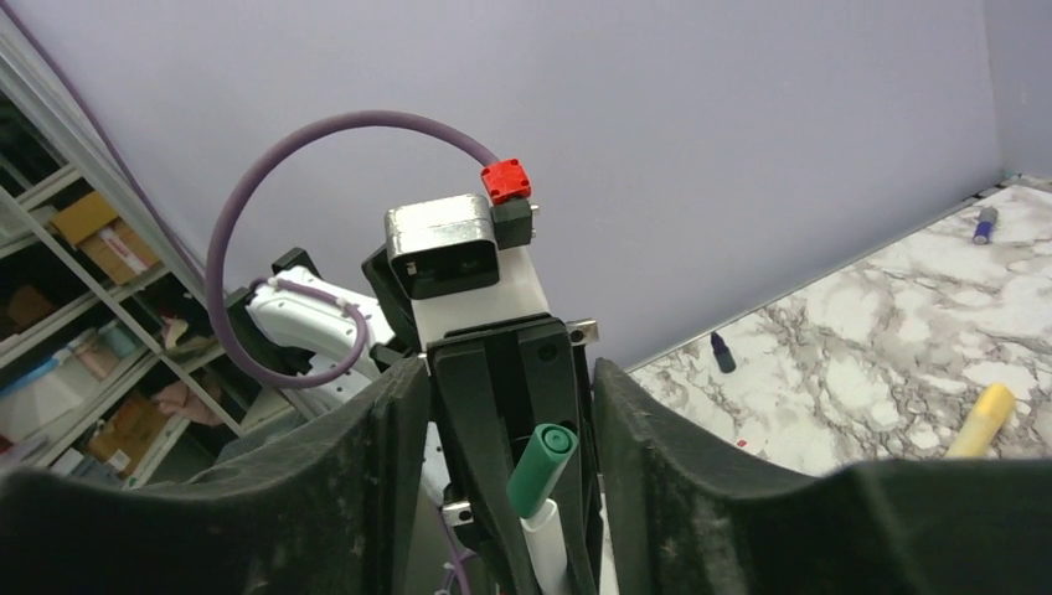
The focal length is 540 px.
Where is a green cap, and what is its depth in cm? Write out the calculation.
Pixel: (553, 440)
Edge pixels: (520, 459), (556, 480)
Size in pixels = sqrt((556 - 520)**2 + (480 - 459)**2) = 42 px
Physical size ~ 1.2 cm
Distance = focal length * physical size / size in pixels = 540 * 1.2 / 42 = 15.4 cm
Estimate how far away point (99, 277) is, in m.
2.12
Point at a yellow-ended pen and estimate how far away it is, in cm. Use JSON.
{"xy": [995, 403], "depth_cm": 46.9}
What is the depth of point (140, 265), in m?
2.05
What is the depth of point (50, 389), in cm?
195.5
